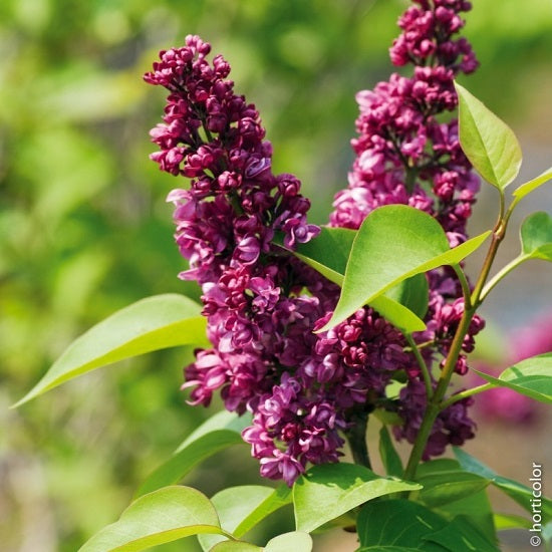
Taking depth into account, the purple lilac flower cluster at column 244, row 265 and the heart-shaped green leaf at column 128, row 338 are 81 millimetres apart.
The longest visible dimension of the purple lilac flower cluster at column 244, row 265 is 172 millimetres.
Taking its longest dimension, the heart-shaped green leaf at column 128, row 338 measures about 87 millimetres.
